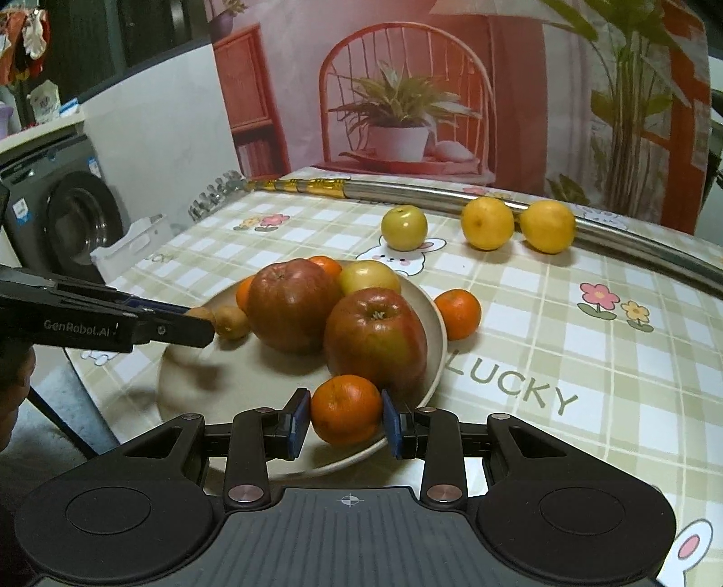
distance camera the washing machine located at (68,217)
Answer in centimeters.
100.5 centimeters.
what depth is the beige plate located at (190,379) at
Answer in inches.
8.9 inches or so.
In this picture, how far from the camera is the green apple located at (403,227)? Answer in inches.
Depth: 12.7 inches.
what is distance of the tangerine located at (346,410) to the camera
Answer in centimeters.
I'd estimate 13.1 centimeters.
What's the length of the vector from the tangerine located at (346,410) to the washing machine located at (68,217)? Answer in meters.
Just about 1.526 meters.
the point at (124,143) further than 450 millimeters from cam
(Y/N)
Y
